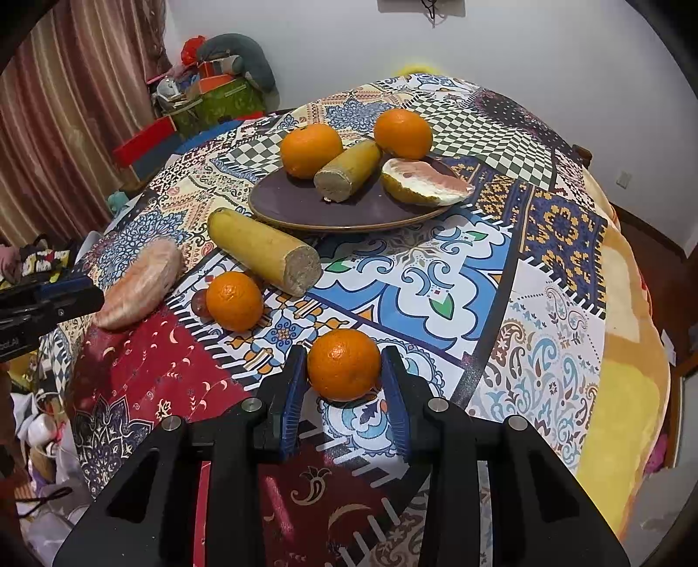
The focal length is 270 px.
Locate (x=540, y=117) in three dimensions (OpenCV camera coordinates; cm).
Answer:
(97.4, -84.0, 83.9)

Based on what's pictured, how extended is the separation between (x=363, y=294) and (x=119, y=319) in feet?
0.615

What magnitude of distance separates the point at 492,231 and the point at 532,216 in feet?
0.210

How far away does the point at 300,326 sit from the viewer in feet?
0.511

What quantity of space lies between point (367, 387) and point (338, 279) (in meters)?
0.083

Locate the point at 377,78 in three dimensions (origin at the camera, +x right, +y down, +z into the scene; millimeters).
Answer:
(191, -1095, 1080)

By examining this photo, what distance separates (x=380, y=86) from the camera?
0.420 meters

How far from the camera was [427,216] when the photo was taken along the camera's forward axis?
168 millimetres

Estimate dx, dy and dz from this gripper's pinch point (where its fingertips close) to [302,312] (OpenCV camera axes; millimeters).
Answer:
(-25, -22, 33)

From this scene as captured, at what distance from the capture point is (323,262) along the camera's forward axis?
19.1 cm

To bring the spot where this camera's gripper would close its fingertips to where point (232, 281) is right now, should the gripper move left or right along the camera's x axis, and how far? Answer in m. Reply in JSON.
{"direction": "left", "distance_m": 0.065}

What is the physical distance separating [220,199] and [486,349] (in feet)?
0.905

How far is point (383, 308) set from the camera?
15.5 centimetres

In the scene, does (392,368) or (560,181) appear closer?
(392,368)

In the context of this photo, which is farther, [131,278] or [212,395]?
[131,278]

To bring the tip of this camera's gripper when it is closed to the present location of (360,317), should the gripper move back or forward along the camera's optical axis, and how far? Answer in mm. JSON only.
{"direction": "forward", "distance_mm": 25}

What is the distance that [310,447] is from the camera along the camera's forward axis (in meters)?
0.109

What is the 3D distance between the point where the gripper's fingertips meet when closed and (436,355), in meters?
0.048

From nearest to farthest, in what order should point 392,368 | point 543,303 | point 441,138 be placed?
point 392,368, point 543,303, point 441,138

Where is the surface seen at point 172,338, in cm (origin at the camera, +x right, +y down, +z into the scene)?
(-11.5, 3.4, 15.7)

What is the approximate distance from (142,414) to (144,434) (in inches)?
0.53

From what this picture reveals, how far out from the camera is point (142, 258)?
18.5 cm

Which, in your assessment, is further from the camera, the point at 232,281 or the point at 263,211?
the point at 263,211

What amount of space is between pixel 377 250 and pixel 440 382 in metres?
0.099

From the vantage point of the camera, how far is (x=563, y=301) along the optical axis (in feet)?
0.470

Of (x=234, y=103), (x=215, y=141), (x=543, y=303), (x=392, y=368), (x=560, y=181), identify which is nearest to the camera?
(x=392, y=368)

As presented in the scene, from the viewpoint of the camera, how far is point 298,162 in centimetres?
24.1
